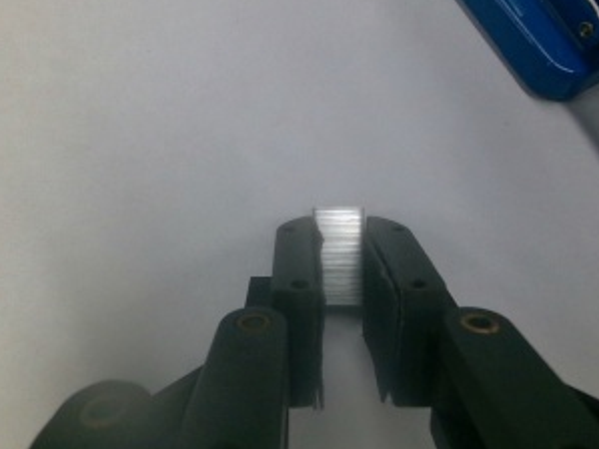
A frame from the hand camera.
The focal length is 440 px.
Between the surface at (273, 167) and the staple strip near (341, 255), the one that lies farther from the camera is the surface at (273, 167).
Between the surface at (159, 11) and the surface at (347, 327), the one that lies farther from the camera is the surface at (159, 11).
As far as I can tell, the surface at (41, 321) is eleven centimetres from the camera.
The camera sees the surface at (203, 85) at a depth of twelve centimetres.
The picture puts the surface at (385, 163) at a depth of twelve centimetres.
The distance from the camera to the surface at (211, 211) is twelve centimetres.
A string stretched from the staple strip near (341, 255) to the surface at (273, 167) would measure four centimetres.
